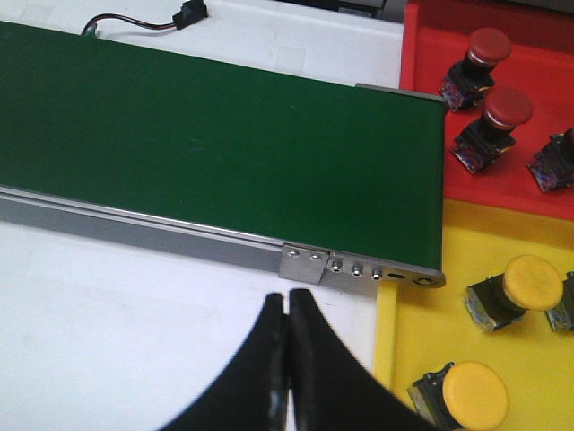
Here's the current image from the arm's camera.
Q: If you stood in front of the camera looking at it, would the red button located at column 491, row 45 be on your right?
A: No
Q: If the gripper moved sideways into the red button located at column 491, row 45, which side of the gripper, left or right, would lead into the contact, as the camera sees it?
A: Right
